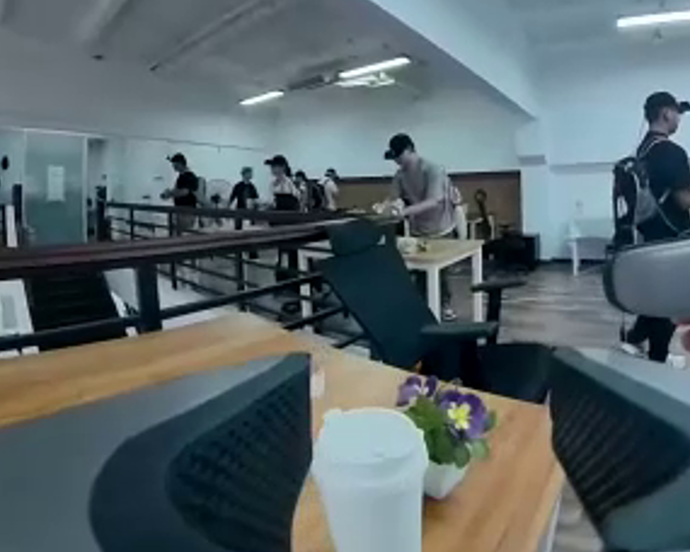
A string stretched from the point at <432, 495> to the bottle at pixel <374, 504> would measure 0.20m.
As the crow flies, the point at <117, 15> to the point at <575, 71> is 6.10m.
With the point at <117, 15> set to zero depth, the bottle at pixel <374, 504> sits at -3.41m.
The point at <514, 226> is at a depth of 4.81m.
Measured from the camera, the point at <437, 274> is 2.08m away.
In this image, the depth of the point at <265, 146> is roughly 6.06m.
